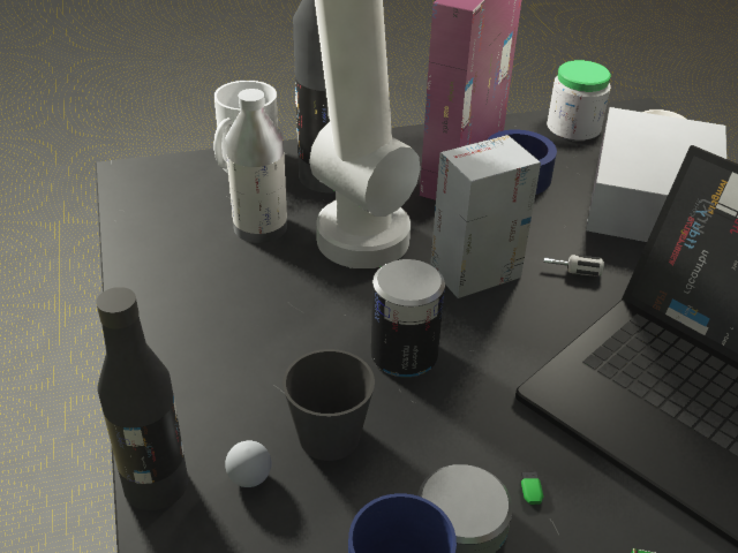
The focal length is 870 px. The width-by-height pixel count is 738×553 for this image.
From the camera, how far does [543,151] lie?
123.7 centimetres

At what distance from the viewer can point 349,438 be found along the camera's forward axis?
83.1 centimetres

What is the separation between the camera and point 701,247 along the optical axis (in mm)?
958

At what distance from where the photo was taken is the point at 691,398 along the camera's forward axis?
908 millimetres

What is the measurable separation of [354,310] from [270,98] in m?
0.374

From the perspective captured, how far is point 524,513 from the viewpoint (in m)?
0.808

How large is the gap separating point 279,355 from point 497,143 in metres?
0.344

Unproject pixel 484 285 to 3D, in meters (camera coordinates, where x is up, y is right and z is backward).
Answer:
(-0.010, 0.139, -1.048)

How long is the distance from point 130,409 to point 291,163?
2.028 feet

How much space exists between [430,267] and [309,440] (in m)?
0.219

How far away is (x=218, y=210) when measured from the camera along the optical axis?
116.9 cm

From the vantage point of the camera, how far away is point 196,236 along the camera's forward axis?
1.123 meters

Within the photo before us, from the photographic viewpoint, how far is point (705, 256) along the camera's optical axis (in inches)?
37.68

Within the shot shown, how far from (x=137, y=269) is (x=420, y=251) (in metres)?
0.351

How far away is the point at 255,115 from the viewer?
102.4cm

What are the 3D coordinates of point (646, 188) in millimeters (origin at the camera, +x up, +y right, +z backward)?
(111, 349, -1095)

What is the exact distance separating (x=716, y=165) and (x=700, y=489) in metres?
0.347

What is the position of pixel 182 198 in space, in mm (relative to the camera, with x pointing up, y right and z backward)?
(106, -253, -1188)
